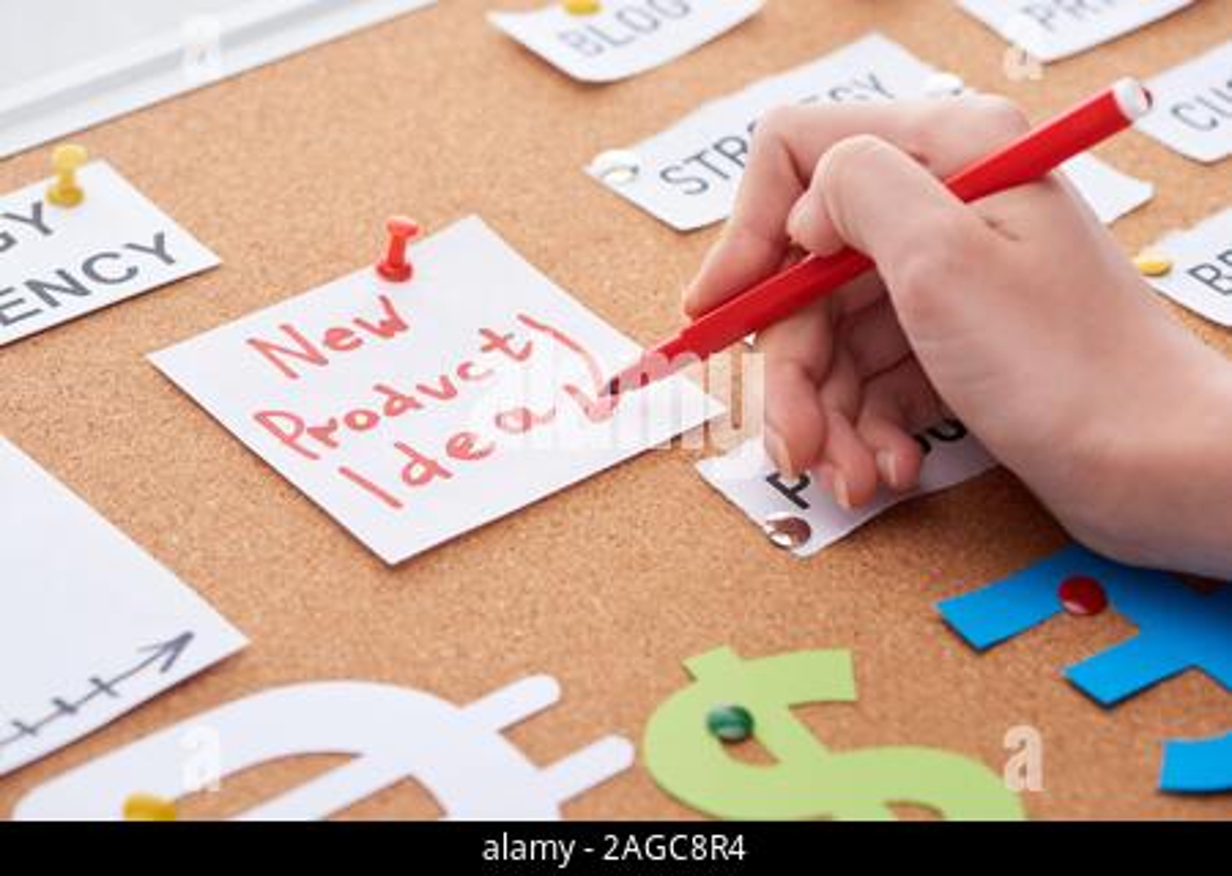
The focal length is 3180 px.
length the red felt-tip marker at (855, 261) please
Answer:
5.0in
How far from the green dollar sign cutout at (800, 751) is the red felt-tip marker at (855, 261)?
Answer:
4.4in
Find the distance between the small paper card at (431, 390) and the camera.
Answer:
27.4in
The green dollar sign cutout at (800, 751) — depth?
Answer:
24.4in
